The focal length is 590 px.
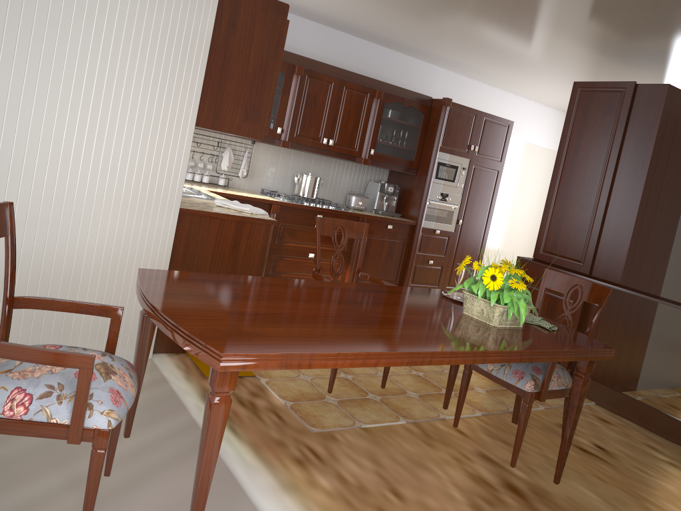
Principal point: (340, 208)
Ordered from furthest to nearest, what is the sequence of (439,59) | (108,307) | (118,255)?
(439,59)
(118,255)
(108,307)

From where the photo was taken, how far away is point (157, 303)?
1.57 meters

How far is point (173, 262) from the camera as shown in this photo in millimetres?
3190

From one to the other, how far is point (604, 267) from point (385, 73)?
9.50ft

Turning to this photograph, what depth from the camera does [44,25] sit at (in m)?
2.18

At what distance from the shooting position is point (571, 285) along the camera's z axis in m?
2.63

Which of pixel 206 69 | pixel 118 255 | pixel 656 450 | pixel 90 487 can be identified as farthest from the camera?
pixel 656 450

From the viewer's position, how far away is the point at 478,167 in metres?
6.08

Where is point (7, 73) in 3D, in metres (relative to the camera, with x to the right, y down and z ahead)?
(-1.18, -0.48, 2.09)

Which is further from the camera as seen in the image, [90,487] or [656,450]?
[656,450]

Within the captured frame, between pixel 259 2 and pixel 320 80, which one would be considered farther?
pixel 320 80

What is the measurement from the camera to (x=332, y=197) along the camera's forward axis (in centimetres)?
586

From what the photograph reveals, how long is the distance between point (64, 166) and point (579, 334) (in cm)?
217

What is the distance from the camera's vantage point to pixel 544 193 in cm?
761

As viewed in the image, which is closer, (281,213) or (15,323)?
(15,323)

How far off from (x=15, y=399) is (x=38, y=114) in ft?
4.17

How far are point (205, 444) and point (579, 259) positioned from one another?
11.7ft

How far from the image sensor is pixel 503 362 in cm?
183

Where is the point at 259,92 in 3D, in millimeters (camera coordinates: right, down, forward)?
(-455, -654, 3309)

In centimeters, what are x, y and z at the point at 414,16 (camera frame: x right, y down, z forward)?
(57, -148, 453)

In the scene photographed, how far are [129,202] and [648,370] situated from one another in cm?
395

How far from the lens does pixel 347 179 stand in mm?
5918

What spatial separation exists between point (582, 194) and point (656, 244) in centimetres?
61
